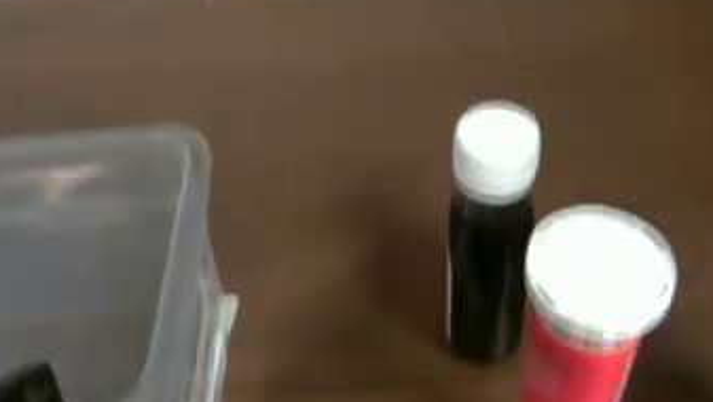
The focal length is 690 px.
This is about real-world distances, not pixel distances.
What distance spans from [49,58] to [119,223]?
0.882 ft

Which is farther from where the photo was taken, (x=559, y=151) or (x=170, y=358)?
(x=559, y=151)

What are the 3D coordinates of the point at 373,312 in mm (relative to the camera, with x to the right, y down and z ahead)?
(8, 51, 323)

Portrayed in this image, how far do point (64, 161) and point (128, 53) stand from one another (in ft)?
0.83

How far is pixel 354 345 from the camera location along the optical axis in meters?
0.31

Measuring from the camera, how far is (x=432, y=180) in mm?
384

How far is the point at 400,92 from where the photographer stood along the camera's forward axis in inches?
17.64

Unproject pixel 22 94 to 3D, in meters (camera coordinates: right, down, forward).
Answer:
(-0.229, -0.074, 0.479)

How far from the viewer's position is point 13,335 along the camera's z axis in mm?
330

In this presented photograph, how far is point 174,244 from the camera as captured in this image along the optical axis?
8.93 inches

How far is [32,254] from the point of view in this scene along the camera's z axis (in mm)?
314

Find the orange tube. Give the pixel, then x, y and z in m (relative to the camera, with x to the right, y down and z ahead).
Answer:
(580, 364), at (0.054, 0.039, 0.164)

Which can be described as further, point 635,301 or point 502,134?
point 502,134

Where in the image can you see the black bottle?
(491, 231)

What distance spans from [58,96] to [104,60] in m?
0.05

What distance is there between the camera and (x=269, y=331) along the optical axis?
321mm

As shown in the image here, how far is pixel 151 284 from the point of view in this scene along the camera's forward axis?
1.080 ft

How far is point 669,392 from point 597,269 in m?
0.15
